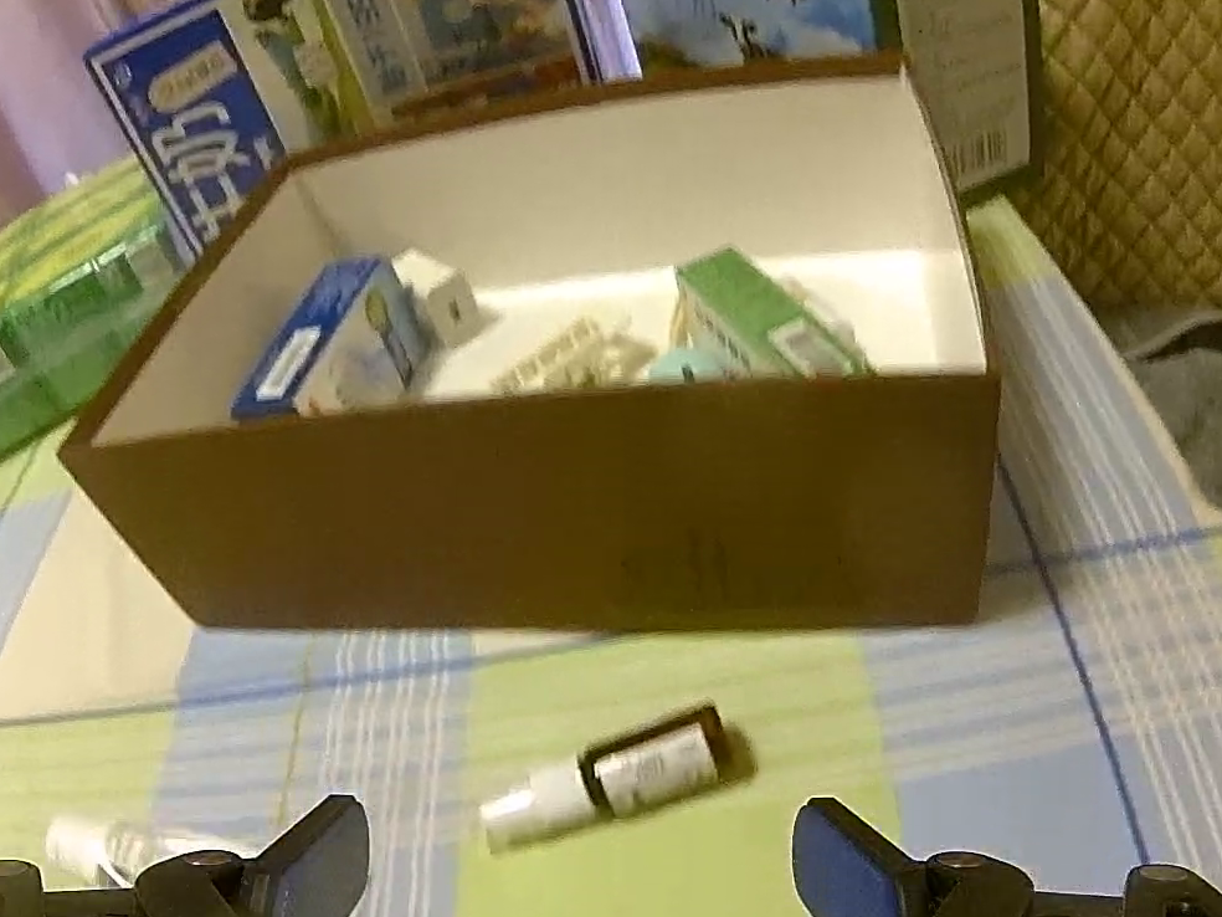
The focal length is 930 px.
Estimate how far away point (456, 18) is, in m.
0.435
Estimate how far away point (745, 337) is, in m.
0.356
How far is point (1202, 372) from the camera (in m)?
0.553
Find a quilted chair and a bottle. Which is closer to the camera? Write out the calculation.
Quilted chair: pixel (1192, 81), depth ≈ 51.0 cm
Bottle: pixel (622, 777), depth ≈ 29.3 cm
Depths: 29.3 < 51.0
Answer: bottle
